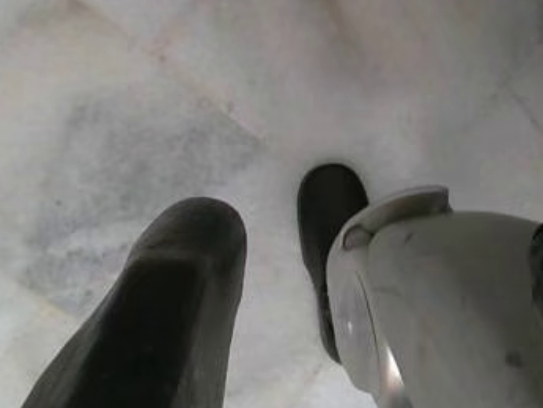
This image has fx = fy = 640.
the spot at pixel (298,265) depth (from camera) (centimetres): 63.6
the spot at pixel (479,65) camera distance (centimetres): 61.1
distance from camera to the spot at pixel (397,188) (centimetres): 62.7
